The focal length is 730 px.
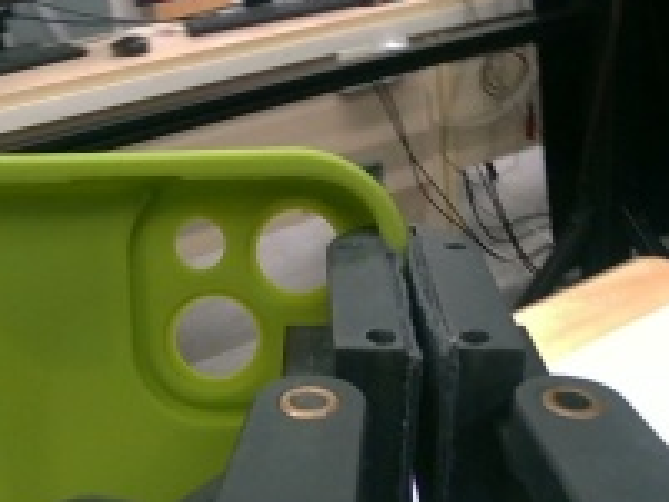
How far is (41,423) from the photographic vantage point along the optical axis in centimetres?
12.4

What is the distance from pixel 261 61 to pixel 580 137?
2.248 ft

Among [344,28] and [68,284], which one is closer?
[68,284]

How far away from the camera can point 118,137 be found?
105.2cm

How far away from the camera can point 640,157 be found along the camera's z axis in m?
1.52

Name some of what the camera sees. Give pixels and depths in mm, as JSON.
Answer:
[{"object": "case", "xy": [28, 397], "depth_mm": 123}]

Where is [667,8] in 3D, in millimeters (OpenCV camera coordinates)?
(641, -469, 1393)

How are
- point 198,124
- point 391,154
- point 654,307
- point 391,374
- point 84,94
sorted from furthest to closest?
point 391,154
point 84,94
point 198,124
point 654,307
point 391,374

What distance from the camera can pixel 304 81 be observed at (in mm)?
1171

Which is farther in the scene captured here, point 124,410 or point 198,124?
point 198,124

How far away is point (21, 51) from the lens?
5.160ft

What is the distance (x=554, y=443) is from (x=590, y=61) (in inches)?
59.41

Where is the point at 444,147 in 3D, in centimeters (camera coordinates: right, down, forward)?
(26.1, -24.7, 172.7)

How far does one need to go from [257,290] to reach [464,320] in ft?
0.17

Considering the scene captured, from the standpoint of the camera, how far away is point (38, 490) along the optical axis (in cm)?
12.5

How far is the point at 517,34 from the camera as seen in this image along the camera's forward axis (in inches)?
52.18

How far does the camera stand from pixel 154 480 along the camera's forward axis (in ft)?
0.42

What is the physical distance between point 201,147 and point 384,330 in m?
1.42
